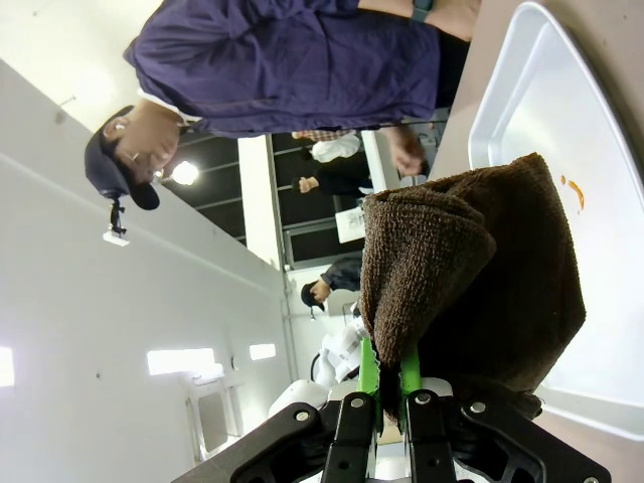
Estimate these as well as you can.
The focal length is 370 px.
**Along the viewing direction, how far away is the spot at pixel (142, 395)? Reply in plain English.**
Estimated at 2.17 metres.

**Could you estimate how far the cloth at (463, 273) is from the camera? Reply in plain English.**
It's 0.11 metres away.

**Determine the additional camera distance of the spot at pixel (238, 271) over the spot at pixel (148, 309). Reply in plain English.**
My estimate is 2.04 metres.

**Find the depth of the spot at pixel (405, 346). Reply in plain English.**
I'd say 0.11 metres.

**Which is closer to where the photo was taken from, the spot at pixel (131, 442) or the spot at pixel (261, 221)? Reply in plain English.**
Looks like the spot at pixel (131, 442).

